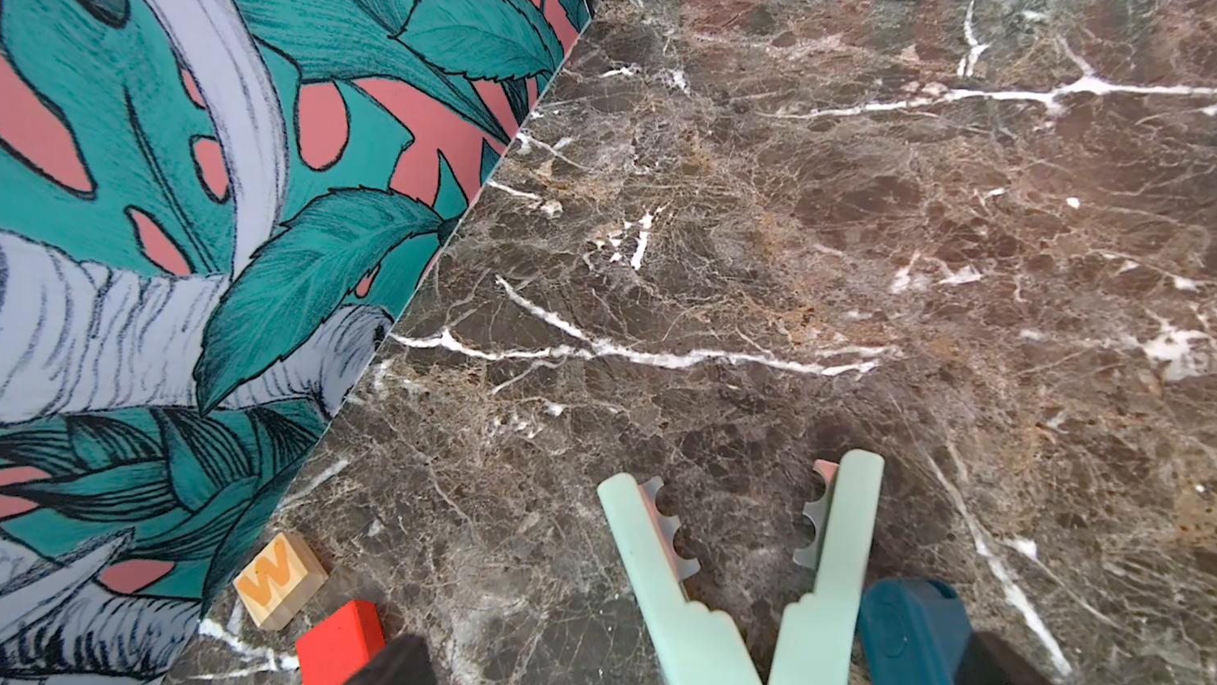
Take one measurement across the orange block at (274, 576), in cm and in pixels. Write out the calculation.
Real size ≈ 3.2 cm
Opposite edges: (255, 558), (303, 604)
Size in pixels = sqrt((303 - 255)^2 + (604 - 558)^2) = 66 px
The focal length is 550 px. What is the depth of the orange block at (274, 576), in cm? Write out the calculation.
Depth = focal length * real size / size in pixels = 550 * 3.2 / 66 = 26.7 cm
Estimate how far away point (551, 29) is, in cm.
48.7
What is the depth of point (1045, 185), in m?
0.292
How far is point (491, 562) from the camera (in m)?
0.257
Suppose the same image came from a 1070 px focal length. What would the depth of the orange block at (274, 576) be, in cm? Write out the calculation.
Depth = focal length * real size / size in pixels = 1070 * 3.2 / 66 = 51.9 cm
